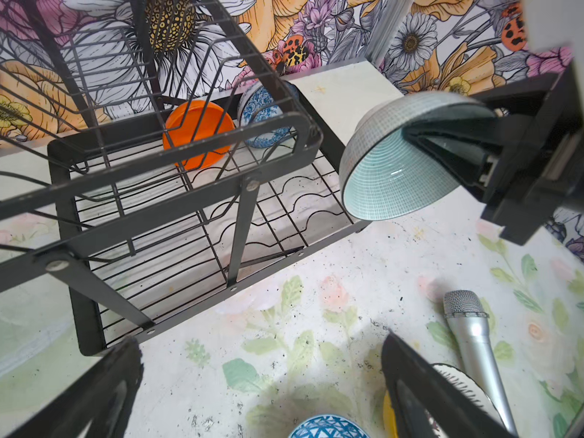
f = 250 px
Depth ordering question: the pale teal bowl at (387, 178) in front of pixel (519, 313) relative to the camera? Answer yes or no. yes
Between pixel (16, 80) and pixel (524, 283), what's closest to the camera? pixel (16, 80)
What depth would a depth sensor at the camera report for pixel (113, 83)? 15.5 inches
